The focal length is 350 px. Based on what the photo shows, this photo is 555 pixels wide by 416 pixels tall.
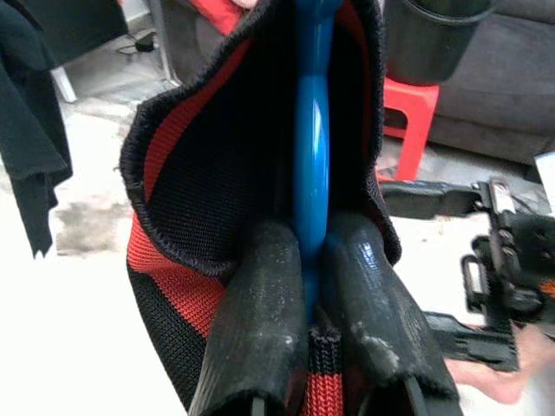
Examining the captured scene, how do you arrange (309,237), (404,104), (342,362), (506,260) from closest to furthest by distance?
(342,362) → (309,237) → (506,260) → (404,104)

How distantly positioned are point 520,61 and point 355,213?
1120 millimetres

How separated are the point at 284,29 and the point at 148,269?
7.1 centimetres

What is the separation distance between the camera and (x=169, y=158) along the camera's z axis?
0.077 m

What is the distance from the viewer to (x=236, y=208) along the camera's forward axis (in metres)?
0.098

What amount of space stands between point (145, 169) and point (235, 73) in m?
0.032

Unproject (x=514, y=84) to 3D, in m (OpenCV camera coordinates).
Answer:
(0.643, -0.342, 0.957)

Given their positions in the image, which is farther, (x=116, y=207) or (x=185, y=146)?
(x=116, y=207)

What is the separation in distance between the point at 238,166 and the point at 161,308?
44 millimetres

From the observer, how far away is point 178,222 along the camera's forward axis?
0.084 meters

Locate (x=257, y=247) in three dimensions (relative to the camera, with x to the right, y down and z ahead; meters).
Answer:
(-0.005, 0.008, 0.073)

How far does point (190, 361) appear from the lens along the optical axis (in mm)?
100

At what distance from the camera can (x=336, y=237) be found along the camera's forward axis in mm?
78

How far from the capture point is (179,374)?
0.100m

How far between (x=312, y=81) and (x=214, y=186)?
3.6 cm

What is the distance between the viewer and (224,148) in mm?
93

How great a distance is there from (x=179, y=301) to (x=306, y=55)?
7.0 cm

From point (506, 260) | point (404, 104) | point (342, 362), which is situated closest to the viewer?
point (342, 362)

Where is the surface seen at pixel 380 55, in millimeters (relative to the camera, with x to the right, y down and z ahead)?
(22, -34, 77)

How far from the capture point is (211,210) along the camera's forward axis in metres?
0.092

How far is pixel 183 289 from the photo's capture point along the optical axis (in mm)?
95

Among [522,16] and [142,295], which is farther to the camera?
[522,16]
